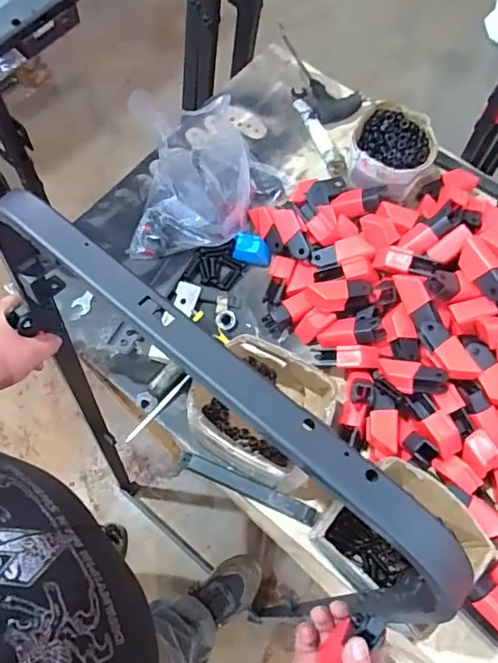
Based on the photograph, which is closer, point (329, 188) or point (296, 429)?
point (296, 429)

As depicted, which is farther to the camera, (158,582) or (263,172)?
(158,582)

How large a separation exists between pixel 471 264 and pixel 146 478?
3.399 feet

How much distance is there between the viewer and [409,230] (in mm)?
697

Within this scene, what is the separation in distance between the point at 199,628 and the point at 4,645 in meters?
0.958

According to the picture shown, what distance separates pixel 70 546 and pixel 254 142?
693 millimetres

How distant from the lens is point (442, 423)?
23.03 inches

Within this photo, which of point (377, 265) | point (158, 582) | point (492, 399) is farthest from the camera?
point (158, 582)

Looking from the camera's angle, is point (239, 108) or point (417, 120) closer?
point (417, 120)

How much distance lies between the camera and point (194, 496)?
1335 millimetres

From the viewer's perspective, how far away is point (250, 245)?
0.717 m

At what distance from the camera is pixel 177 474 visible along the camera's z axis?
1.353 metres

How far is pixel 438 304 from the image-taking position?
25.31 inches

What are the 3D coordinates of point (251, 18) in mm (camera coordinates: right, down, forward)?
(4, -493, 829)

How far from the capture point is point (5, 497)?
305mm

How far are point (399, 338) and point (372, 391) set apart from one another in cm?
8.7

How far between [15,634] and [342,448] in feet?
0.687

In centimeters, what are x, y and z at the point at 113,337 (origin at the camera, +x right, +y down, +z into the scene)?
(-18.8, 0.9, 68.6)

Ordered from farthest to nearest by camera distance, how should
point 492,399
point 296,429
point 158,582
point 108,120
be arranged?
point 108,120, point 158,582, point 492,399, point 296,429

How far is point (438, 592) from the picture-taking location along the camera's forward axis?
298 millimetres

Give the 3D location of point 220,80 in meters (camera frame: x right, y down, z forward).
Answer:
(-0.051, -0.440, 0.913)

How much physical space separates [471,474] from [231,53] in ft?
2.500

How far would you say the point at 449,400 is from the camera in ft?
1.954
